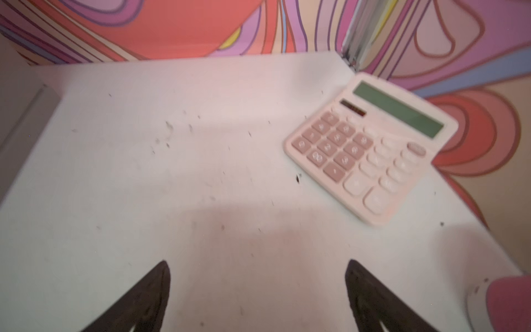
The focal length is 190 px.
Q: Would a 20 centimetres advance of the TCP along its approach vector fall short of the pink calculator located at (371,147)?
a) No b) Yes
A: a
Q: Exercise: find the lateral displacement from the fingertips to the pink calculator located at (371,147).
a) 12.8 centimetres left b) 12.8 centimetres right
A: b
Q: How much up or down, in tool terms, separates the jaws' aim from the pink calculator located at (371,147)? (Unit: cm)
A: 1.4 centimetres up
